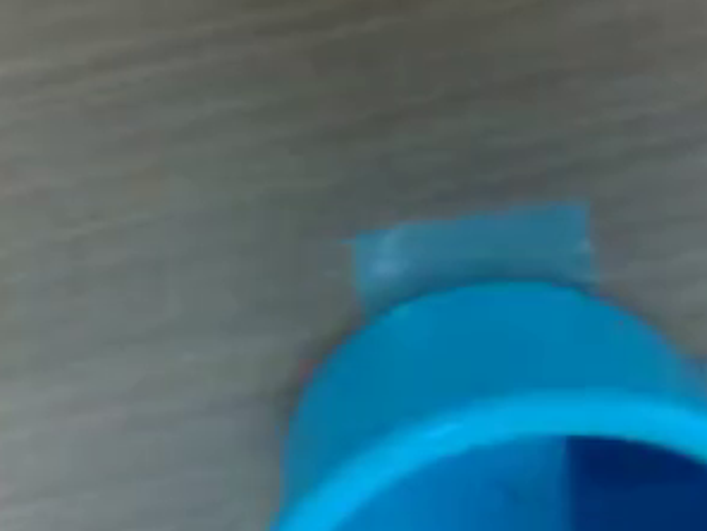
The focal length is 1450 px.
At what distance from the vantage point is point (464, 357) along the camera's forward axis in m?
0.230

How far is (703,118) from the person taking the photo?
0.880 ft

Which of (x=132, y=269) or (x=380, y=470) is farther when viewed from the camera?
(x=132, y=269)

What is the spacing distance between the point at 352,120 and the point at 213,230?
0.109 ft

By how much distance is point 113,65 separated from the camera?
26.2 cm

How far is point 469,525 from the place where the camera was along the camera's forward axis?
28.5 cm

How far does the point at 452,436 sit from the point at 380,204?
3.02 inches

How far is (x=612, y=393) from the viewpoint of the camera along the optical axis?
20.5 cm

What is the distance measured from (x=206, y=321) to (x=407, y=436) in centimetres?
8.3

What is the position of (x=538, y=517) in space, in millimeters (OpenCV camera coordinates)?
(35, 48, 283)

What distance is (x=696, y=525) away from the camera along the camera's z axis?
256mm

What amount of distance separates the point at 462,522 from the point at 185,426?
57 millimetres

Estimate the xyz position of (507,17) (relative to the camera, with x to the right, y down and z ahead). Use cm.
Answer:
(2.7, -4.4, 26.1)

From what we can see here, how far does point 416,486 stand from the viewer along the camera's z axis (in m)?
0.282

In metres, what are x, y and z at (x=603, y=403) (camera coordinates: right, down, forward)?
(0.034, 0.019, 0.204)

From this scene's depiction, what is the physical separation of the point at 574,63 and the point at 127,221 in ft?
0.283

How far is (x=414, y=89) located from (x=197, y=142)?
0.041 metres

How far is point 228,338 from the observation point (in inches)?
11.00

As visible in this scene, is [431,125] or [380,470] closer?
[380,470]

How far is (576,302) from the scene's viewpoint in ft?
0.870
